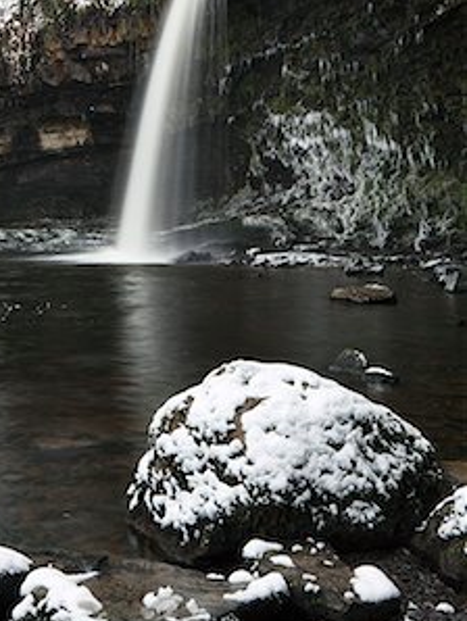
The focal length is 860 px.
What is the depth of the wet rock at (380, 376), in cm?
782.4
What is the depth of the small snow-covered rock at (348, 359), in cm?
833.6
